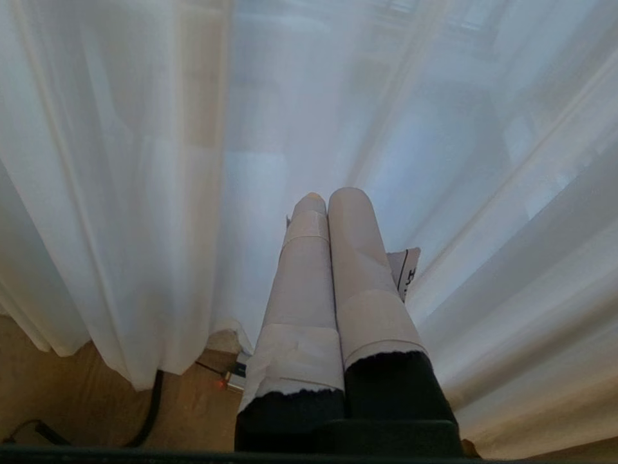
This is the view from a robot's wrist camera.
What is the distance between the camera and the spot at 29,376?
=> I'd estimate 0.999 m.
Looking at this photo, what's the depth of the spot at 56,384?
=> It's roughly 1.002 m from the lens.
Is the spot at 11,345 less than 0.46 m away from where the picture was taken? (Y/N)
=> N
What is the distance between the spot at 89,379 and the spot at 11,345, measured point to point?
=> Around 0.224 m.
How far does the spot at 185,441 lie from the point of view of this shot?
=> Roughly 0.996 m.
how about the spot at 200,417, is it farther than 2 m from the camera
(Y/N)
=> N
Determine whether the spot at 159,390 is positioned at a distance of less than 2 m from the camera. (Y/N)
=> Y
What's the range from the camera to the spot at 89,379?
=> I'd estimate 1.025 m.
